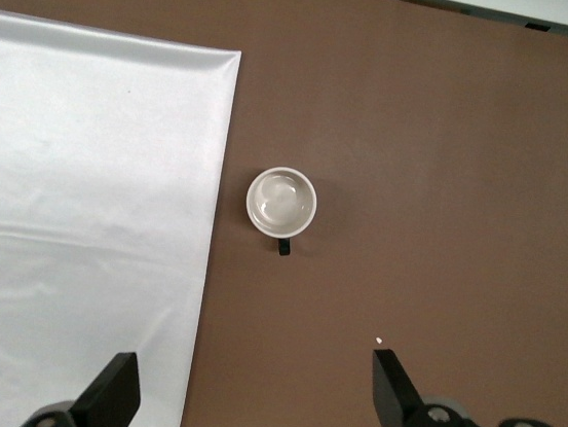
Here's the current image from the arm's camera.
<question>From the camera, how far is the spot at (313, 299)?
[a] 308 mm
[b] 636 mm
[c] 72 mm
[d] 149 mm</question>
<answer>[b] 636 mm</answer>
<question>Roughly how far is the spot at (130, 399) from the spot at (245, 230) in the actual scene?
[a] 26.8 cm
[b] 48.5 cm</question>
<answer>[b] 48.5 cm</answer>
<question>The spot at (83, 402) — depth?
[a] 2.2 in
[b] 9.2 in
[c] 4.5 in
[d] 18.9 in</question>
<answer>[c] 4.5 in</answer>
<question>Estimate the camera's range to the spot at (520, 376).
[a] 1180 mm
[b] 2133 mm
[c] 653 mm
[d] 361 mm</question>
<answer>[c] 653 mm</answer>
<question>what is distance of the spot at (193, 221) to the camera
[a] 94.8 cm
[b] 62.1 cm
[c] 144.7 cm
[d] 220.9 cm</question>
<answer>[b] 62.1 cm</answer>
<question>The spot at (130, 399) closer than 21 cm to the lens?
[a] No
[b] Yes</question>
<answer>[b] Yes</answer>
